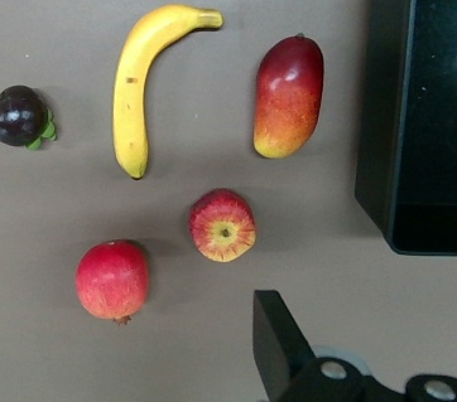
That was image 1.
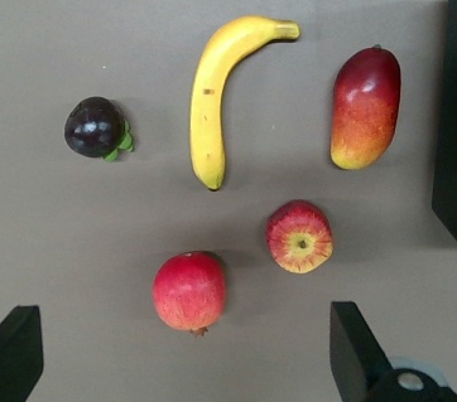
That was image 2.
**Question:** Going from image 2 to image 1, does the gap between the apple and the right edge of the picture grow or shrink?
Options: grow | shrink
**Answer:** grow

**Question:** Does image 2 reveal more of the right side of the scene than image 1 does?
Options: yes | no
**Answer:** no

